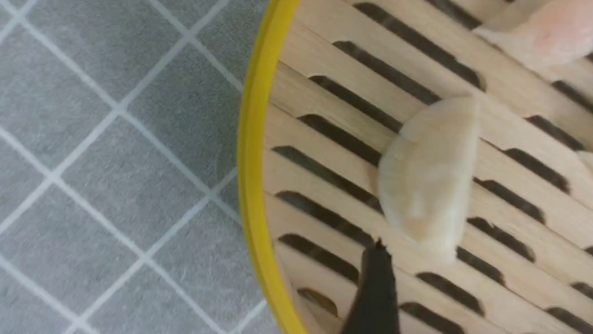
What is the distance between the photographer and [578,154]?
185 millimetres

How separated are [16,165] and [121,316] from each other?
75 mm

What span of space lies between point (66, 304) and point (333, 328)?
11.2 centimetres

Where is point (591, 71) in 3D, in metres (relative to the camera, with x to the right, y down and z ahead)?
(0.105, -0.034, 0.181)

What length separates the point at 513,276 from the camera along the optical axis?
19.2 centimetres

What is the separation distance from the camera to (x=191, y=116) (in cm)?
20.5

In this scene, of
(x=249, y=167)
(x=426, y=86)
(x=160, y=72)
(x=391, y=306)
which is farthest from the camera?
(x=160, y=72)

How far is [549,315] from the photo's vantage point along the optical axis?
19.6 centimetres

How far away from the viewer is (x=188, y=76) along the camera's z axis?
0.203m

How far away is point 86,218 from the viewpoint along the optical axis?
0.211 meters

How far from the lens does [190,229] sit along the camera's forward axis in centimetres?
21.3

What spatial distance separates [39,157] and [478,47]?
0.172m

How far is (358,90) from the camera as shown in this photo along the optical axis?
0.582 feet

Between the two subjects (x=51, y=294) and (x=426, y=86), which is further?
(x=51, y=294)

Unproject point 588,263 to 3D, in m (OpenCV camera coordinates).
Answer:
(0.111, 0.036, 0.192)

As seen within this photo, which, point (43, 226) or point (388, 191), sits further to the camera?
point (43, 226)

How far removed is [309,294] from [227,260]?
45 millimetres

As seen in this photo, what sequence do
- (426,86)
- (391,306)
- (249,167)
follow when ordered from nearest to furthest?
(391,306) → (249,167) → (426,86)

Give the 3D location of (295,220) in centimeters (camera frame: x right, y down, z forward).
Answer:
(0.0, 1.9, 18.4)

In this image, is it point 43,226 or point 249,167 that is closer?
point 249,167

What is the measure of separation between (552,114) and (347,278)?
0.312ft

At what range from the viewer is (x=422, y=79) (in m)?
0.178

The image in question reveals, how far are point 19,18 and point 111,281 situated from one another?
10.9cm
